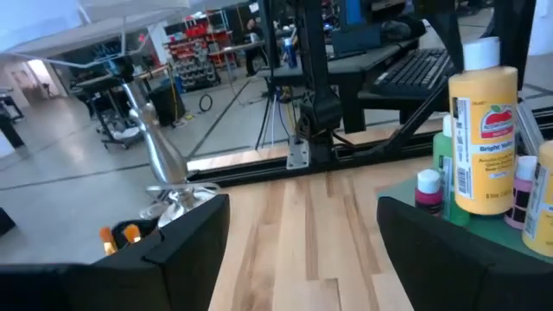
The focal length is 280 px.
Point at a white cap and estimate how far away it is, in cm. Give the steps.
Pixel: (480, 50)
Endpoints: (480, 38), (483, 69)
Apparent span = √((483 − 480)² + (69 − 38)²) = 31 px
True span ≈ 2.4 cm
Distance = focal length × true span / apparent span = 280 × 2.4 / 31 = 21.7 cm
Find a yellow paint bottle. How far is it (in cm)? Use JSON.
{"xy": [482, 87], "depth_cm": 23.0}
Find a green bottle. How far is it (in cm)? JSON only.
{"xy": [455, 215], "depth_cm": 39.0}
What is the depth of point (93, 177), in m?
3.206
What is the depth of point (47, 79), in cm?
500.1
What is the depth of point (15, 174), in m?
3.896
